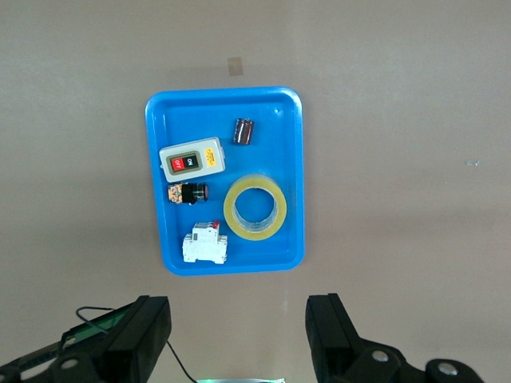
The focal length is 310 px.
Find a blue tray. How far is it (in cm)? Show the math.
Position in the image: (180, 116)
Edge pixels: (222, 90), (232, 273)
Apparent size = sqrt((232 - 222)^2 + (273 - 90)^2) = 183 px
True size: about 32.8 cm
Distance from the camera = focal length * true size / apparent size = 310 * 32.8 / 183 = 55.6 cm
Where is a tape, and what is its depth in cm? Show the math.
Position in the image: (261, 230)
Edge pixels: (255, 174), (255, 240)
Apparent size = 240 - 174 = 66 px
True size: about 11.7 cm
Distance from the camera = focal length * true size / apparent size = 310 * 11.7 / 66 = 55.0 cm
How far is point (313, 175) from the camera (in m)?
0.577
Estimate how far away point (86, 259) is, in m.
0.595
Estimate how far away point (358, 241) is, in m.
0.610
